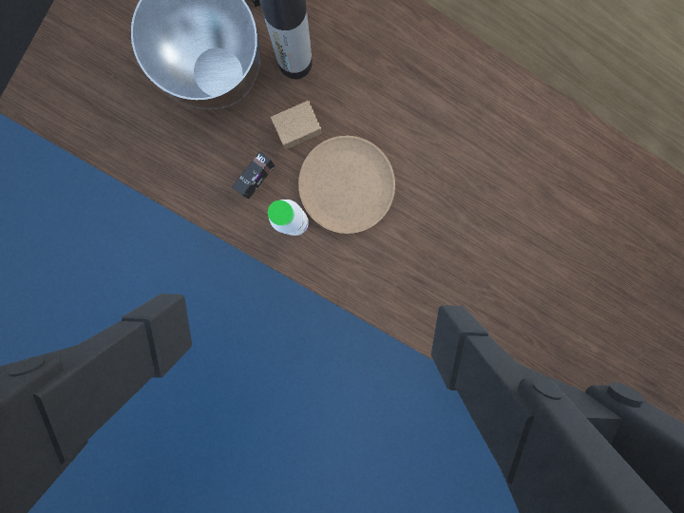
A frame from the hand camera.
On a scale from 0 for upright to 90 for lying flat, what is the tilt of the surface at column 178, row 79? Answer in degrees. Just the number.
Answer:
47
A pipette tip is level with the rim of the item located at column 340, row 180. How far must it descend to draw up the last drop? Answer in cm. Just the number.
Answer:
0.9
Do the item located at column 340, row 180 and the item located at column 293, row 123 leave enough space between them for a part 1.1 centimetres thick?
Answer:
yes
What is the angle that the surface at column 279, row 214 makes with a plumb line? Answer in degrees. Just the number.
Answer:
90
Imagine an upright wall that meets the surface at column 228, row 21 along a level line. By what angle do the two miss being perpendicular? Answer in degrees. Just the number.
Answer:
51
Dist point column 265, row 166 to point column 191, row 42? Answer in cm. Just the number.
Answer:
22.4
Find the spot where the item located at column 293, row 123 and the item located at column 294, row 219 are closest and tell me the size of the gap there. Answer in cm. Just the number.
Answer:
9.6
